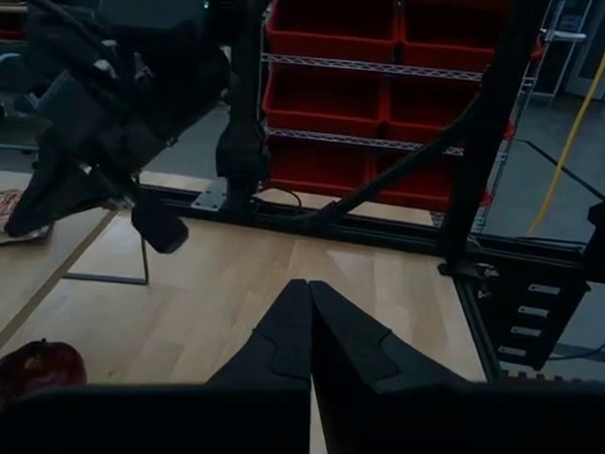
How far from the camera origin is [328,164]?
1924 mm

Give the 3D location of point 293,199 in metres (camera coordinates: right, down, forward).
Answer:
(-0.020, -0.053, 0.808)

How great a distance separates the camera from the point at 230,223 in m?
0.728

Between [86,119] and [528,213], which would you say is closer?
[86,119]

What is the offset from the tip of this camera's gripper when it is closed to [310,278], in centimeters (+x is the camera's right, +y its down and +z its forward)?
(0.9, 5.7, 51.0)

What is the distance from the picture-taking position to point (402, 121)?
1.902 metres

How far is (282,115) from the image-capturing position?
1.806 m

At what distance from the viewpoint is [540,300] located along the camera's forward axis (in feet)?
2.202

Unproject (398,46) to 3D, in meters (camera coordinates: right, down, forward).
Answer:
(0.396, -0.749, 1.724)

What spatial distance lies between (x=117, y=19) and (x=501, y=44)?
461 mm

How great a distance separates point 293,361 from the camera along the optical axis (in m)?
0.064

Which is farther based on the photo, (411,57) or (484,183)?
(411,57)

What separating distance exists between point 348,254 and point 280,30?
1391mm

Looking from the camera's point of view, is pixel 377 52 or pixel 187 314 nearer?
pixel 187 314

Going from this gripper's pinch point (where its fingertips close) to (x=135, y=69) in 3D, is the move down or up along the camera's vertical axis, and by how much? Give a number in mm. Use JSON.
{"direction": "up", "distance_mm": 124}

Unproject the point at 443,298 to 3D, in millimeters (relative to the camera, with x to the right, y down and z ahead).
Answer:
(207, 106, 620)

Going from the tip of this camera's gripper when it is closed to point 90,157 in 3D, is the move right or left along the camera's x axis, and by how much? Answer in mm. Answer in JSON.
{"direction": "left", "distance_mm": 149}

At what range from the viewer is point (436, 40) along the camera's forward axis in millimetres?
1851

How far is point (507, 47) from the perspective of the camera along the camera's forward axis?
0.509 meters

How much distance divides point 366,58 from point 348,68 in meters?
0.082

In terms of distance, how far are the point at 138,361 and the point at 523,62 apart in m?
0.573

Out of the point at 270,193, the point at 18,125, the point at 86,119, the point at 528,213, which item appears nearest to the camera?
the point at 86,119

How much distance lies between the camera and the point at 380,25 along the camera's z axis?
1832 mm

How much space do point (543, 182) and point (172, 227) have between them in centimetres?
358.0

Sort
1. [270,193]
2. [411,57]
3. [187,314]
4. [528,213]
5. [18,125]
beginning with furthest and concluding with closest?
1. [18,125]
2. [528,213]
3. [411,57]
4. [270,193]
5. [187,314]

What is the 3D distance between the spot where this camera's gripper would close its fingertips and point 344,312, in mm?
24

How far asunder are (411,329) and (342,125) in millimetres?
1401
